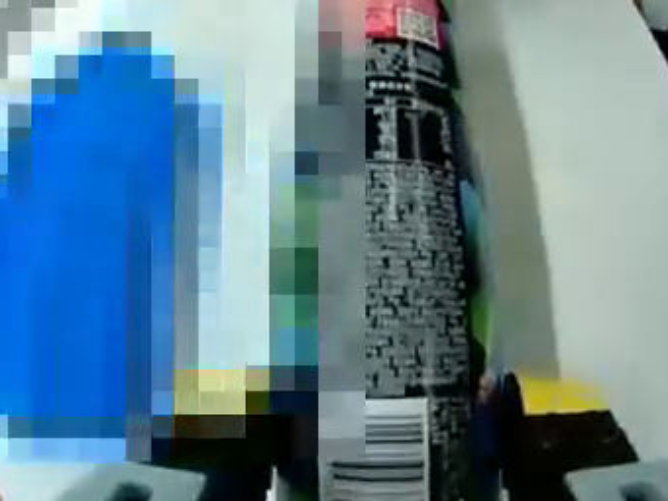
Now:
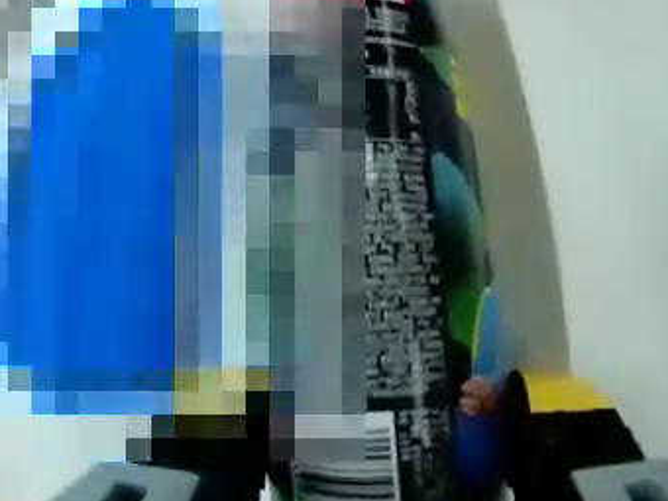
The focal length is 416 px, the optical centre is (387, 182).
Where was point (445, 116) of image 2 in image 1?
moved
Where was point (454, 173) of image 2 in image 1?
moved
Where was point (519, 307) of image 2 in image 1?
hidden
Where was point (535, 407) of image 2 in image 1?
on the gripper
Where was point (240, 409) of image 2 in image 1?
on the gripper
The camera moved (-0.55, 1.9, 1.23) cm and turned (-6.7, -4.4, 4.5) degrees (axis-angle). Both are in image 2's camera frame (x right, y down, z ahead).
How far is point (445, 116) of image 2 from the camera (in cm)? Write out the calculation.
Match in image 1: it moved, so can't triangulate
Depth by eye ≈ 10.7 cm
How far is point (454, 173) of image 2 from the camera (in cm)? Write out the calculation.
Match in image 1: it moved, so can't triangulate
Depth by eye ≈ 10.2 cm
